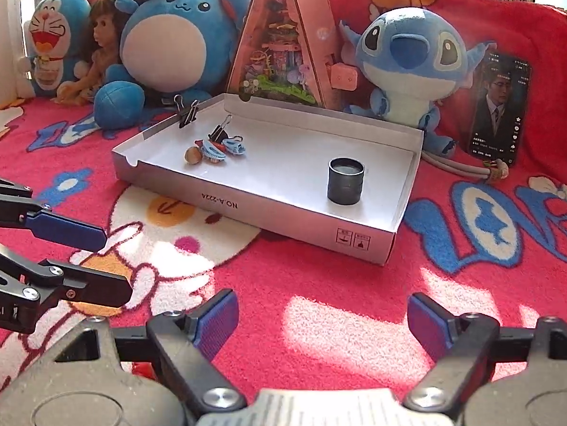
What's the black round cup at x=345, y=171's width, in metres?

0.031 metres

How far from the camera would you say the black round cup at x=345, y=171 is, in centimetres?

33.6 centimetres

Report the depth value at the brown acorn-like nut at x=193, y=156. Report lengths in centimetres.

36.9 centimetres

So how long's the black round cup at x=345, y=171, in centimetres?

4.6 centimetres

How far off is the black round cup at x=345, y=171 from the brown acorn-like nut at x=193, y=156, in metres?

0.168 metres

